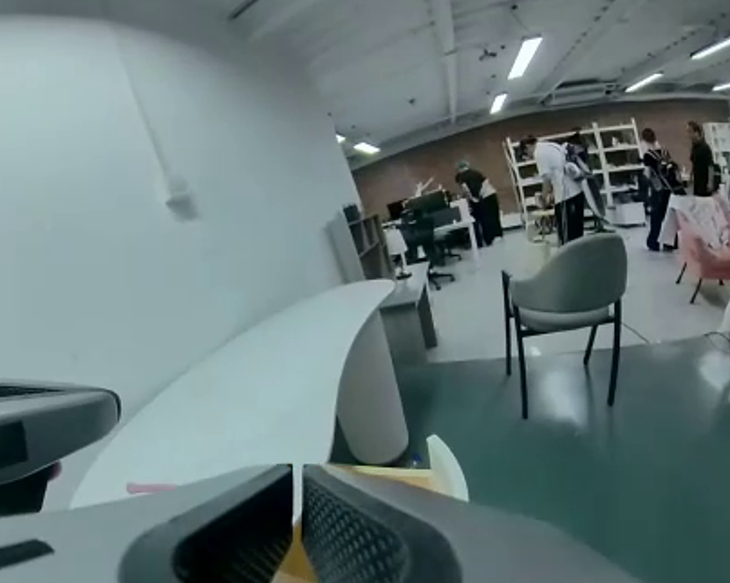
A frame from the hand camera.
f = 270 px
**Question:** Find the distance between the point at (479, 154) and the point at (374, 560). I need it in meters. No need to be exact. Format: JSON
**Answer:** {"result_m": 6.2}

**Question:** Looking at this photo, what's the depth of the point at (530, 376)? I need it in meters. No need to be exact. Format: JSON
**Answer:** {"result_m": 1.4}

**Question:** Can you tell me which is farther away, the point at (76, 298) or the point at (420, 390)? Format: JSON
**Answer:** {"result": "point at (420, 390)"}

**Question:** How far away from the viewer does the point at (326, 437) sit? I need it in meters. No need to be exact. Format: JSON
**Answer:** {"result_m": 0.3}

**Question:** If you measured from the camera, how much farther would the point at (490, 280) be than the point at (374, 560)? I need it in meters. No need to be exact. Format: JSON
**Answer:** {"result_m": 3.4}

